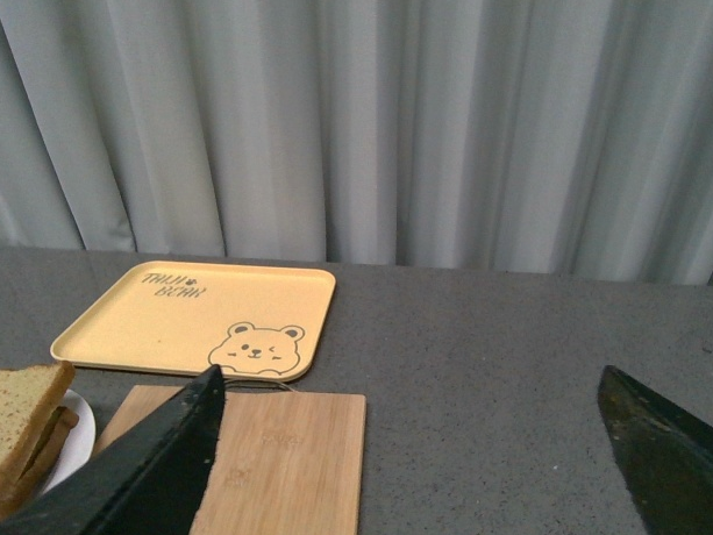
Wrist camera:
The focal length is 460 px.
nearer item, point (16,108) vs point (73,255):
point (16,108)
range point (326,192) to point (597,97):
385 mm
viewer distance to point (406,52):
599 mm
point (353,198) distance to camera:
678 mm
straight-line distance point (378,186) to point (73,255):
519 mm
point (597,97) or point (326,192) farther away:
point (326,192)
